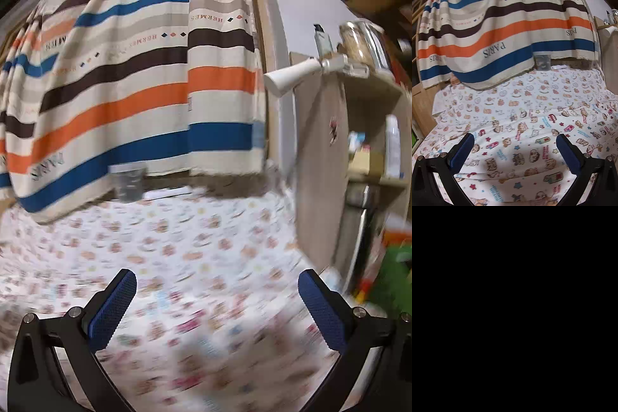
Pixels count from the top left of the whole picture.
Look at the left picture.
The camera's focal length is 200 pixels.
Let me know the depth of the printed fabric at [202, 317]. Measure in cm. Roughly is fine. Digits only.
26

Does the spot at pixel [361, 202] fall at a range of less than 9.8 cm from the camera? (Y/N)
N

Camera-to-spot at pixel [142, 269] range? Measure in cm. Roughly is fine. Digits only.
39

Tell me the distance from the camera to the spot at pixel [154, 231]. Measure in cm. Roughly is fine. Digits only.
47

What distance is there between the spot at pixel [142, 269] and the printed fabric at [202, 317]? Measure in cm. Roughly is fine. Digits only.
19

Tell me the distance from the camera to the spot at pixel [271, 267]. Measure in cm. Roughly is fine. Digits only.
41

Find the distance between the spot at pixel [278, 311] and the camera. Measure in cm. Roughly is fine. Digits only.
25

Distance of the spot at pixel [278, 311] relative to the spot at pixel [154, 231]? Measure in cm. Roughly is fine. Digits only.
34

